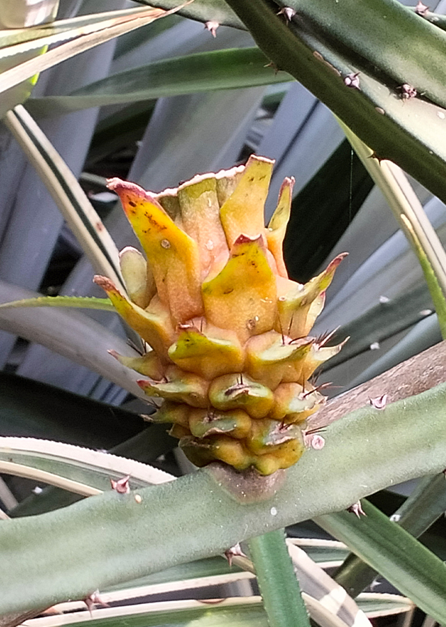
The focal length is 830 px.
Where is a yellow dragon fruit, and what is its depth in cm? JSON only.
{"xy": [223, 318], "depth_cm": 21.7}
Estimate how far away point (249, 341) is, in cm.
21.8
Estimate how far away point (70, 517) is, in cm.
21.0
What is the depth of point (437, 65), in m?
0.241
